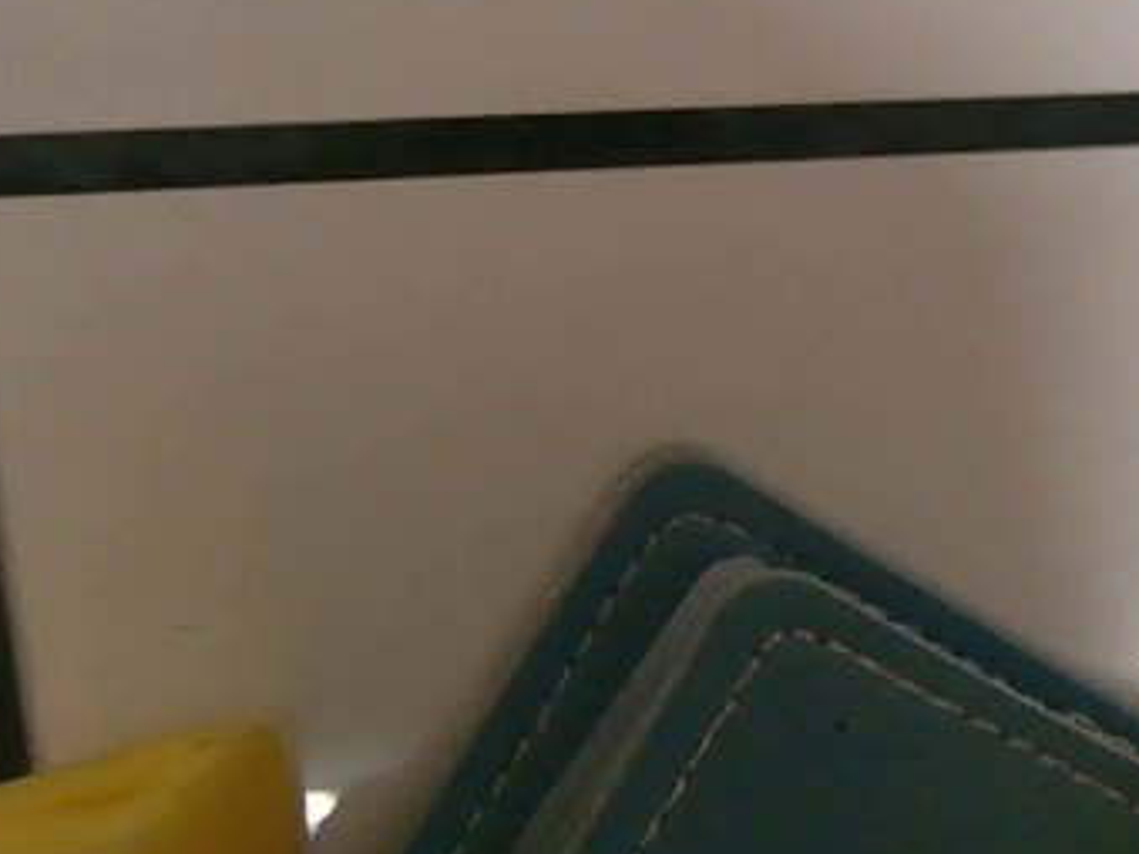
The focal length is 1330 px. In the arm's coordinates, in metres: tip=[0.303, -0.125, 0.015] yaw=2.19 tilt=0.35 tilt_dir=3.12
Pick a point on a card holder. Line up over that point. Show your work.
Card holder: at (821, 842)
Where the gripper would land: (766, 794)
Gap right in the image ≈ 0.004 m
Gap up in the image ≈ -0.002 m
Image right, in the arm's axes = (cos(yaw), sin(yaw)) = (cos(2.19), sin(2.19)) = (-0.580, 0.814)
Image up, in the arm's axes = (-sin(yaw), cos(yaw)) = (-0.814, -0.580)
Move = gap right × image right + gap up × image up = 0.004 × (-0.580, 0.814) + (-0.002) × (-0.814, -0.580) = (-0.001, 0.004) m
Goal = tip + move = (0.303, -0.125) + (-0.001, 0.004) = (0.302, -0.121) m
Distance to move = √((-0.001)² + 0.004²) = 0.004 m
Lined up to begin with (within 0.02 m)? 0.004 < 0.02, so yes
